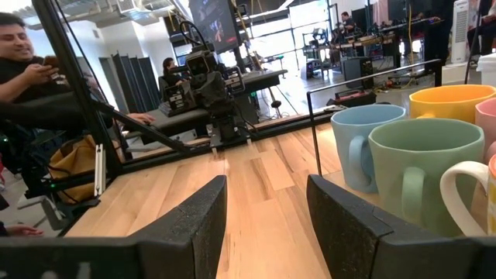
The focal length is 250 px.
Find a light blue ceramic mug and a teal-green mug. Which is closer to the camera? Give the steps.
Light blue ceramic mug: at (353, 135), depth ≈ 29.7 cm
Teal-green mug: at (422, 161), depth ≈ 20.4 cm
Comparison: 20.4 < 29.7
Closer: teal-green mug
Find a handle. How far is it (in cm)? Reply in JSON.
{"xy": [414, 174], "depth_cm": 20.4}
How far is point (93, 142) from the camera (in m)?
0.774
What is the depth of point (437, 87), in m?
0.361
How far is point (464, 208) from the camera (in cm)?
19.0
